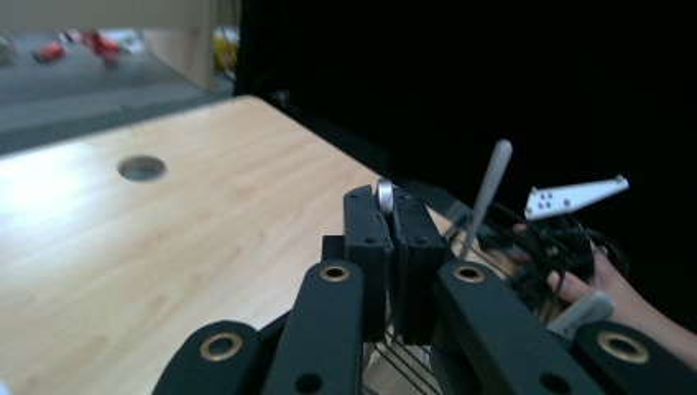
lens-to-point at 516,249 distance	41.5 centimeters
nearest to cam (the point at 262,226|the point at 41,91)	The point at 262,226
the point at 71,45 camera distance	190.2 centimeters
